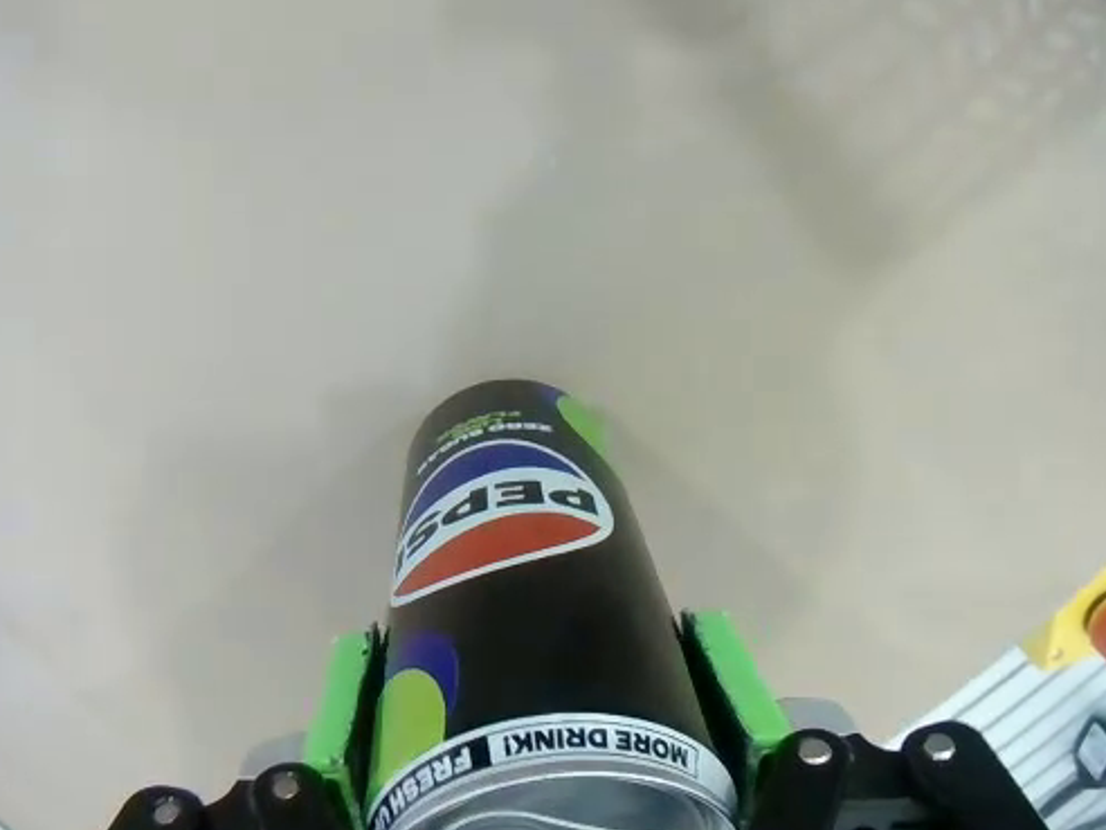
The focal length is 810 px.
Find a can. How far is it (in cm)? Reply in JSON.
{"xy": [549, 786], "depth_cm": 9.4}
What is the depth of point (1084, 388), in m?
0.233
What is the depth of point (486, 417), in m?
0.196
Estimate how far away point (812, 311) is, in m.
0.226
